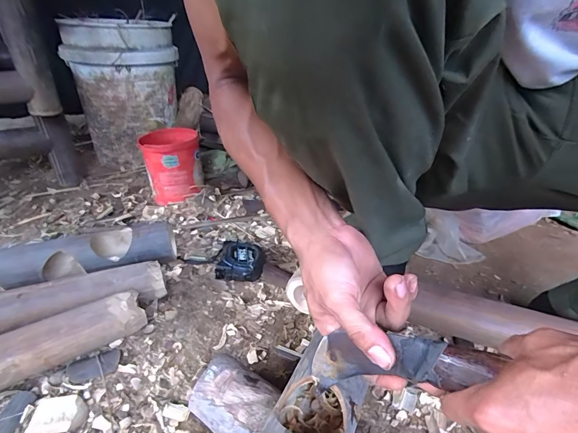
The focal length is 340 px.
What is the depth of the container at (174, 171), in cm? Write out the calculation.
Endpoints: (163, 128), (185, 200)
Real span ≈ 18.8 cm
Span in the image = √((185 − 163)² + (200 − 128)²) = 75 px
Depth = focal length × real span / span in the image = 340 × 18.8 / 75 = 85.2 cm
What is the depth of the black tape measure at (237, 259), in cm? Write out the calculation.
Endpoints: (215, 261), (266, 261)
Real span ≈ 9.2 cm
Span in the image = 266 − 215 = 51 px
Depth = focal length × real span / span in the image = 340 × 9.2 / 51 = 61.3 cm
